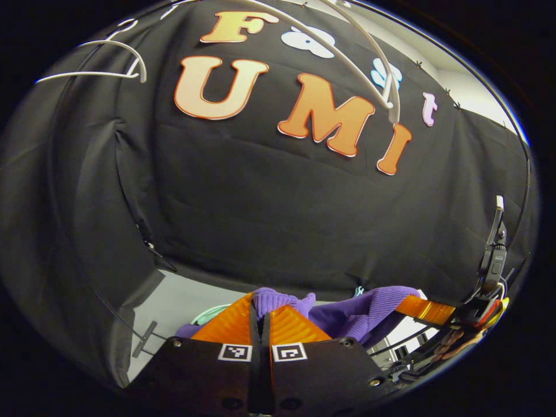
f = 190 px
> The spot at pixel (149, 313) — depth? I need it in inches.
25.5
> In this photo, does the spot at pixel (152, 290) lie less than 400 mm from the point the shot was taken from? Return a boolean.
false
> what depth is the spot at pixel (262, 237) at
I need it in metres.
0.891
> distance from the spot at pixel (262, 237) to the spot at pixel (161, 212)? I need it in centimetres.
51.4
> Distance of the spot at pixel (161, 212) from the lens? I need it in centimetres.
76.5
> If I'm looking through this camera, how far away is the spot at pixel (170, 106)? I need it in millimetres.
493
